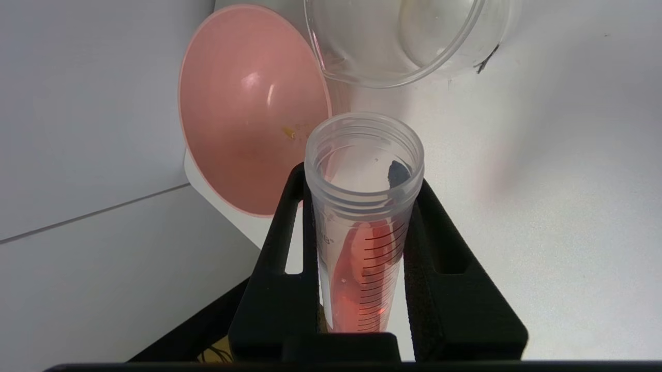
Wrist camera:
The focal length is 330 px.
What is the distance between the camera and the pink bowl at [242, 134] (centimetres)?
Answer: 30.7 centimetres, roughly.
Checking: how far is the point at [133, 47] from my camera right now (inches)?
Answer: 11.2 inches, roughly.
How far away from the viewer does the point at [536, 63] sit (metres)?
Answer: Roughly 0.203 metres.
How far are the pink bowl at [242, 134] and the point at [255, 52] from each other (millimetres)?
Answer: approx 74 millimetres
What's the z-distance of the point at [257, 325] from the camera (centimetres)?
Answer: I'd say 6.7 centimetres.
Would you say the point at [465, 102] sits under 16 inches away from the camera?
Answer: Yes
